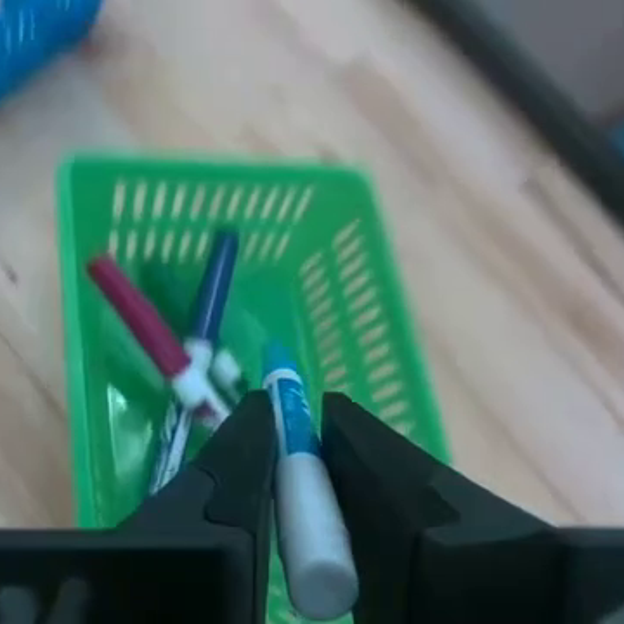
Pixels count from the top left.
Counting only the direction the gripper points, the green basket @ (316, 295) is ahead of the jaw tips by 13 centimeters.
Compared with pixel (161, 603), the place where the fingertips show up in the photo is higher.
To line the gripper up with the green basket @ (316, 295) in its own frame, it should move 2 centimeters to the right and 2 centimeters down.
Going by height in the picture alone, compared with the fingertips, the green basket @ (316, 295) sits higher.
